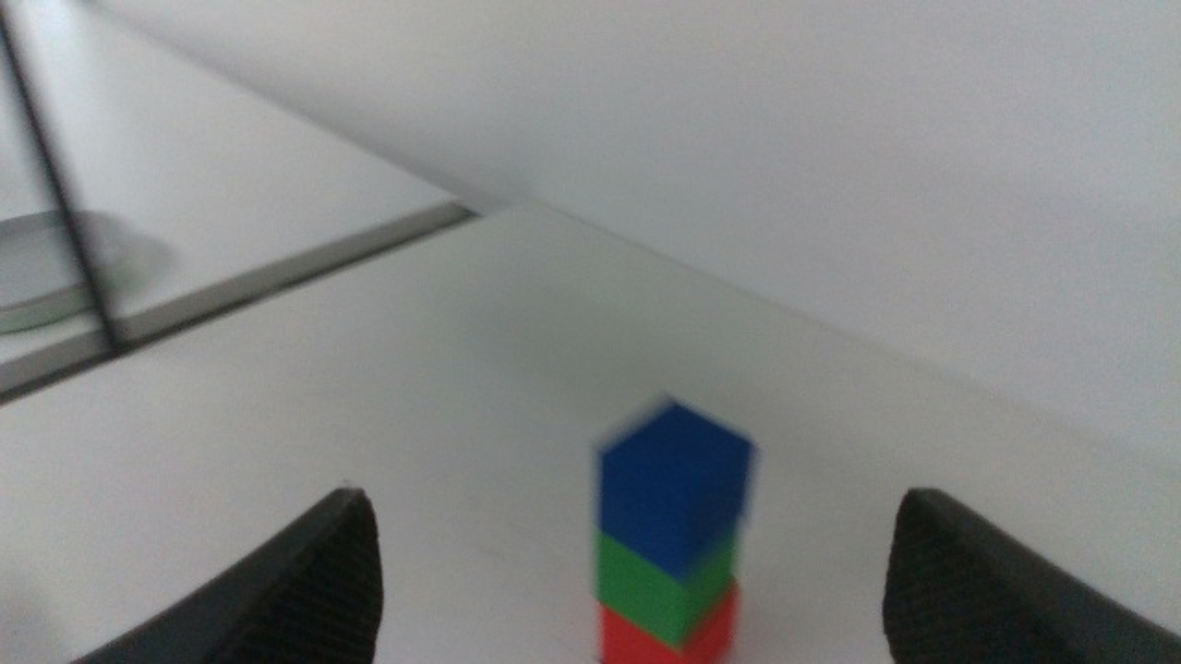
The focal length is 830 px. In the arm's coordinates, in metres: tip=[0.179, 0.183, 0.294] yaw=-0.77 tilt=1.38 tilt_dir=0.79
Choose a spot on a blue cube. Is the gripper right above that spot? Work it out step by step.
Blue cube: pixel (672, 484)
Spot straight below the gripper: below the image
Error right in the image ≈ 0.029 m
Error up in the image ≈ 0.164 m
Image right, in the arm's axes = (cos(yaw), sin(yaw)) = (cos(-0.77), sin(-0.77)) = (0.718, -0.696)
Image up, in the arm's axes = (-sin(yaw), cos(yaw)) = (0.696, 0.718)
Move = error right × image right + error up × image up = 0.029 × (0.718, -0.696) + 0.164 × (0.696, 0.718) = (0.135, 0.098) m
Goal = tip + move = (0.179, 0.183) + (0.135, 0.098) = (0.314, 0.281) m
Distance to move = √(0.135² + 0.098²) = 0.167 m
Lined up (within 0.02 m)? 0.167 ≥ 0.02, so no
